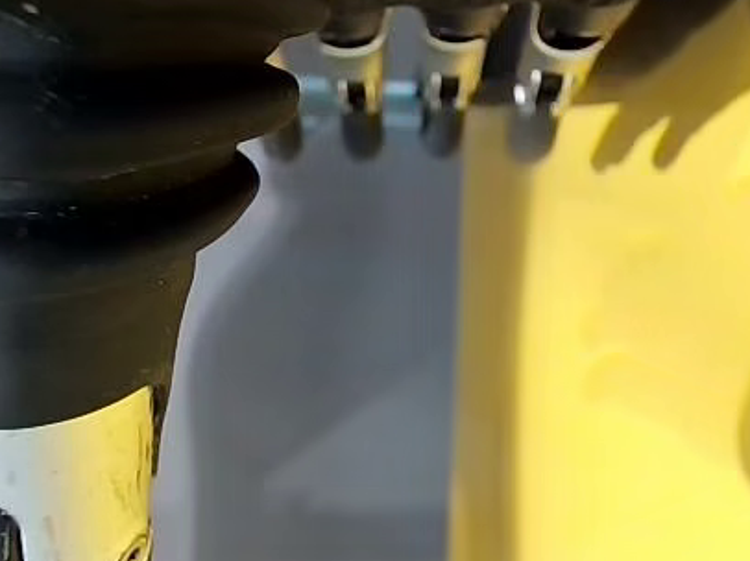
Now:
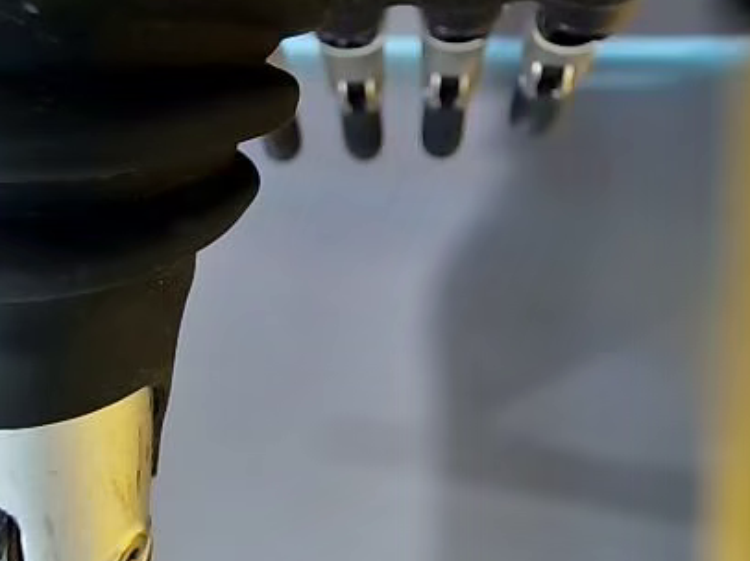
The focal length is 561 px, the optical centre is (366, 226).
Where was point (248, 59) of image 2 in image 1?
on the gripper
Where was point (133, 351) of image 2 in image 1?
on the gripper
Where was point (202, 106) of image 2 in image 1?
on the gripper
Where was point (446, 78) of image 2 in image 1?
on the gripper
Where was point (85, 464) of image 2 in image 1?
on the gripper
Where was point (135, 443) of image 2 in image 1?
on the gripper
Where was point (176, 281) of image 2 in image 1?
on the gripper
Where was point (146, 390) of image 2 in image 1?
on the gripper
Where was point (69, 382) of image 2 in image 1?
on the gripper
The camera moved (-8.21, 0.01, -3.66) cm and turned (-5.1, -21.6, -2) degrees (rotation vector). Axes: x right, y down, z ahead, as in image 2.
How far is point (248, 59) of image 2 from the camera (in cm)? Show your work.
In image 1: it moves with the camera, so can't triangulate
Estimated depth ≈ 6.9 cm
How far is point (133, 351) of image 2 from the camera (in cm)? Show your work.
In image 1: it moves with the camera, so can't triangulate
Estimated depth ≈ 7.1 cm
